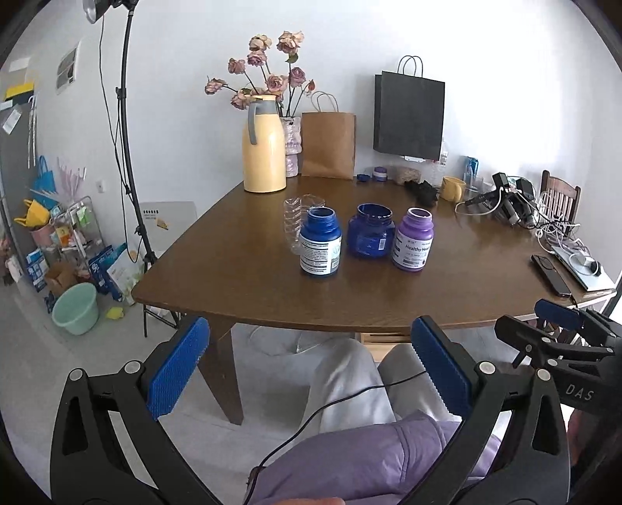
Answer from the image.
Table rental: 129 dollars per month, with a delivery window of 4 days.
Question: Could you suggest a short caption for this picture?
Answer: Robot grippers facing a cluttered table

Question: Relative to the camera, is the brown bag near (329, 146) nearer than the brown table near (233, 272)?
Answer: No.

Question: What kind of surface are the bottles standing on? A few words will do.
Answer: A brown table top

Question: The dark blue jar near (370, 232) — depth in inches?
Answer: 15.1

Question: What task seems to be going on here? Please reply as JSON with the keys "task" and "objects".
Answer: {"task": "possibly picking up or arranging items on a table", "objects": ["bottles", "jar", "clear ribbed cup"]}

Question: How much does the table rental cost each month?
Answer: The table rental costs 129 dollars per month.

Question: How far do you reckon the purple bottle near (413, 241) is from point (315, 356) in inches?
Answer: 33.0

